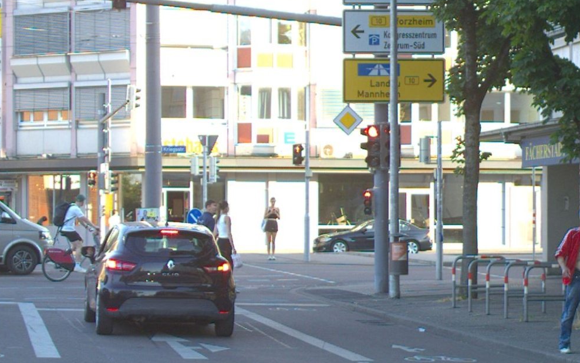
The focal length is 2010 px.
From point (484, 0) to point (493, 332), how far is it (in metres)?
8.67

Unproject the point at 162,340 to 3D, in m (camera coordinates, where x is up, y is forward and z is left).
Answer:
(-1.86, 23.82, 1.50)

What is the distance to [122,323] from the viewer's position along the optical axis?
25099mm

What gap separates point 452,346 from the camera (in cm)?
2417

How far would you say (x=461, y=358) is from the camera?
73.4 feet

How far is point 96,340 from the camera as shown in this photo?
23.5 meters

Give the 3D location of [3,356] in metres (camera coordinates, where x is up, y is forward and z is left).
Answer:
(-1.81, 20.95, 2.96)

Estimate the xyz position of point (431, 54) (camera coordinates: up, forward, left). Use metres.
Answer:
(2.39, 38.05, -2.67)

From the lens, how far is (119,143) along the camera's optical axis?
77.5 metres

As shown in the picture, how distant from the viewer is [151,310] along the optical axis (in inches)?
978

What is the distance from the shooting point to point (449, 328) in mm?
27426

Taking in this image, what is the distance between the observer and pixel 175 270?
81.7 ft

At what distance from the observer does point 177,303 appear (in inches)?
979
